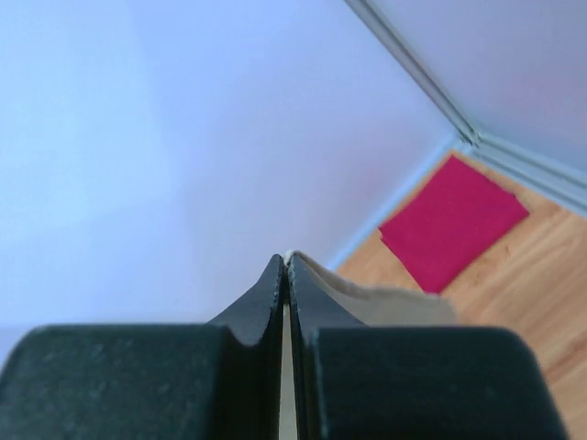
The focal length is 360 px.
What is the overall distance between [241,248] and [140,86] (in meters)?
0.398

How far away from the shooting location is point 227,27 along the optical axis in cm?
60.7

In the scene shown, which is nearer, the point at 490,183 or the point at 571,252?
the point at 571,252

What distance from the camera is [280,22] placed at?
0.623m

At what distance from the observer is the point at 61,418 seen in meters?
0.030

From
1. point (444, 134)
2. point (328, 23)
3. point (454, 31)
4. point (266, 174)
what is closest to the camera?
point (454, 31)

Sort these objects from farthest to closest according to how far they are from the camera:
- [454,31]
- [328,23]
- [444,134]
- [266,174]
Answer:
[444,134] → [266,174] → [328,23] → [454,31]

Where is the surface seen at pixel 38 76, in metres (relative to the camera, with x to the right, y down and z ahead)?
(-0.413, -0.233, 0.576)

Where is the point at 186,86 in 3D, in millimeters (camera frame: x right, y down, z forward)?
(-185, -237, 636)

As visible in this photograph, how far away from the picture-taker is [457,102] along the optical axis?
0.717 metres

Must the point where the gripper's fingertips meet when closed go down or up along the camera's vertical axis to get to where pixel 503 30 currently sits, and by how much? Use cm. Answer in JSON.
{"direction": "up", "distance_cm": 23.9}

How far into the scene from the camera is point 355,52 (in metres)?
0.677

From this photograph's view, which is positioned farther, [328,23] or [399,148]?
[399,148]

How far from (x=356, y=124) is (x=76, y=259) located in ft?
2.157

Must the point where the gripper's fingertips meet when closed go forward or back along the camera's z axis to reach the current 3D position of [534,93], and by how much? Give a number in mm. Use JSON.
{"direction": "forward", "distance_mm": 326}

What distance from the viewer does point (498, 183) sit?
65.2 cm

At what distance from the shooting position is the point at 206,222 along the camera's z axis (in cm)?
77.6

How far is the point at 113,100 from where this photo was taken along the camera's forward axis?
0.619 meters

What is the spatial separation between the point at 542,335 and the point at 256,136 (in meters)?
0.576

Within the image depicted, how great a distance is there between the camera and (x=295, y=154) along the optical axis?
0.749 meters

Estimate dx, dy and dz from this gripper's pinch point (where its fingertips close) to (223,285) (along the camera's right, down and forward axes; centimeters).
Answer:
(-16.0, 14.4, 71.9)

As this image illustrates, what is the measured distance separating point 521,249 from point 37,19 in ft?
2.760

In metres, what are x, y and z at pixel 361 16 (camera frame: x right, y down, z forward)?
(0.132, -0.369, 0.644)

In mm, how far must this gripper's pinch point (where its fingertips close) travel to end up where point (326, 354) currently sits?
114

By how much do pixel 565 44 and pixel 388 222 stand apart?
0.489 metres

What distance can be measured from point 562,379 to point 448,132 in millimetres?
543

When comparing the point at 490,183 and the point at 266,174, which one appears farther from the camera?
the point at 266,174
